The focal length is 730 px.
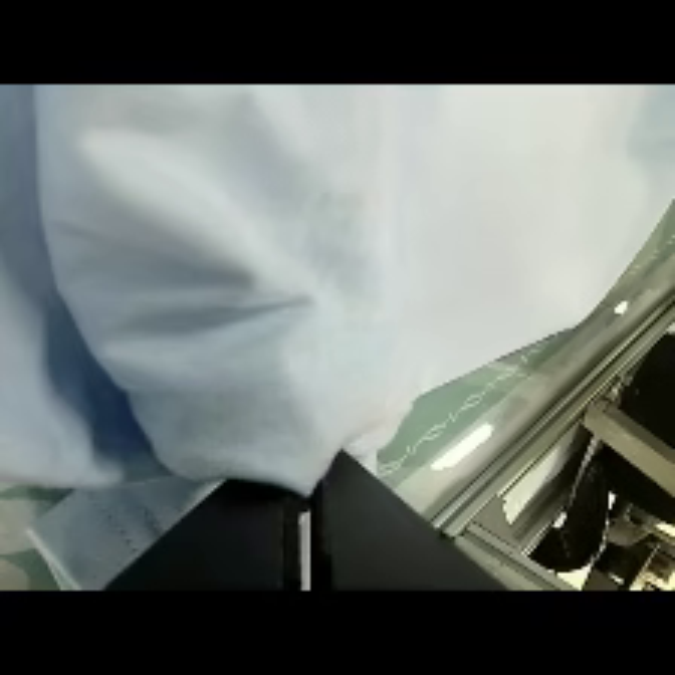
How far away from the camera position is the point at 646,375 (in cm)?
54.5

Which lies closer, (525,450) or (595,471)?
(525,450)

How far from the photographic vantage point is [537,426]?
451mm

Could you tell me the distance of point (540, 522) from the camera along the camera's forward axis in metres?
0.579

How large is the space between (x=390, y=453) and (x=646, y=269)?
0.298 meters

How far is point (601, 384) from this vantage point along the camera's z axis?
510mm

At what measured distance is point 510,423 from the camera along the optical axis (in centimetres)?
40.8

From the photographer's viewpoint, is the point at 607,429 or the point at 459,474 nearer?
the point at 459,474

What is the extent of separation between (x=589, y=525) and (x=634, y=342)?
0.159 metres

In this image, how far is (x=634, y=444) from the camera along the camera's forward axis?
499 millimetres

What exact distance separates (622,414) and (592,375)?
0.042 metres

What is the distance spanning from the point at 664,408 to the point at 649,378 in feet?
0.106

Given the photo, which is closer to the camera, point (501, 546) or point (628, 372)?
point (501, 546)

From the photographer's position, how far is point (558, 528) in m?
0.612

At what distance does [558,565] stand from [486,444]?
27.5 cm

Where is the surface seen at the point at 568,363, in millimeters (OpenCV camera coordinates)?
(155, 8, 442)

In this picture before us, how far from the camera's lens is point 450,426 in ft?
1.107

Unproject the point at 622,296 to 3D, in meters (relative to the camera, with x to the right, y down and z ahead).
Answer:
(0.203, -0.035, 0.476)

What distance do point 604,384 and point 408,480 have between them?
250mm

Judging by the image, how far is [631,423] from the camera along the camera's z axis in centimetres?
50.8

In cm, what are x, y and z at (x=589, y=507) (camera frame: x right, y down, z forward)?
(22.5, 13.0, 59.3)
